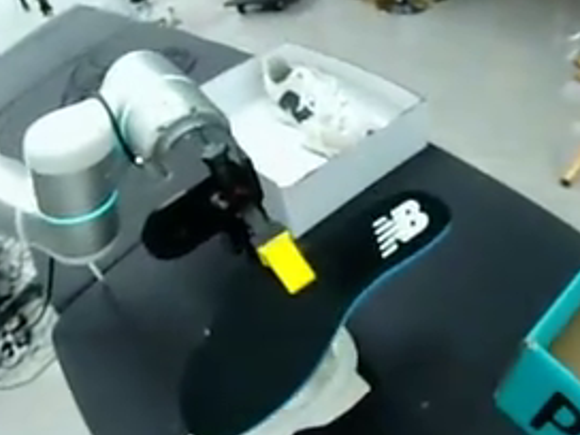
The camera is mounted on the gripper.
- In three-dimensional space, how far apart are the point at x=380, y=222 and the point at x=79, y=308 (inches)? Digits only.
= 22.1
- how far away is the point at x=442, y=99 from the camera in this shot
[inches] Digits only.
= 84.2
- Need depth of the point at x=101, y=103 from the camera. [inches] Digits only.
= 17.9
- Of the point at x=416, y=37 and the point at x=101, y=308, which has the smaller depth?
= point at x=101, y=308
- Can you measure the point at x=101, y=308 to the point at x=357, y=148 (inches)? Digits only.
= 18.4
